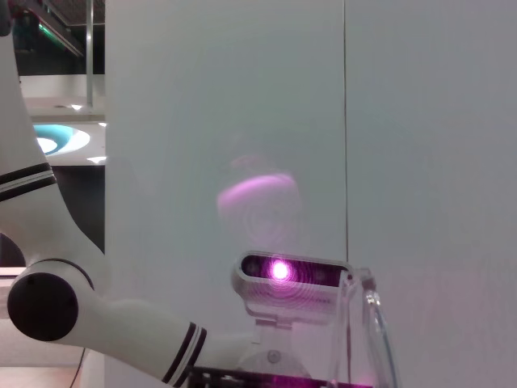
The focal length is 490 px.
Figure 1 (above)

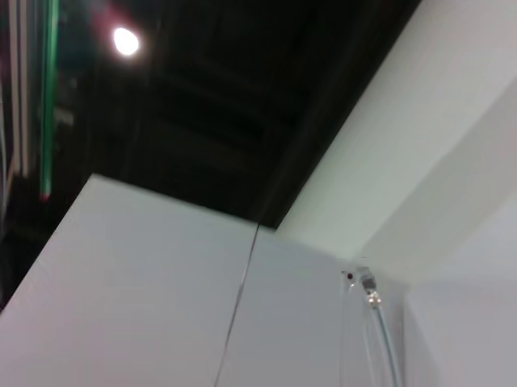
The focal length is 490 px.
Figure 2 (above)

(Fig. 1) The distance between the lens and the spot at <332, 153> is 78.9cm.
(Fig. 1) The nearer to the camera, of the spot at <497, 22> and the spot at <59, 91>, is the spot at <497, 22>.
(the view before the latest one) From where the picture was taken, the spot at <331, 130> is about 78.8cm away.
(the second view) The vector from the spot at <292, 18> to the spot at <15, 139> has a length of 264.0cm.
